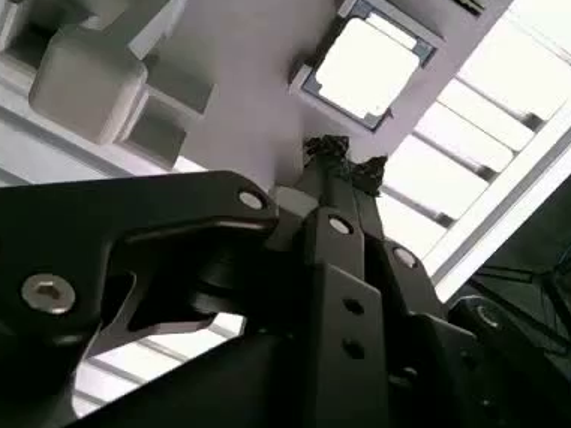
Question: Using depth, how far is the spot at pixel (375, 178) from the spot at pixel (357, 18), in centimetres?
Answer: 15.3 cm

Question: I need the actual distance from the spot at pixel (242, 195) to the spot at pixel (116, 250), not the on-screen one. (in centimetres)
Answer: 3.2 cm

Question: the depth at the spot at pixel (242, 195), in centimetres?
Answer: 11.6 cm

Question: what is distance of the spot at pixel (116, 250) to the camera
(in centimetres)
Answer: 9.0 cm

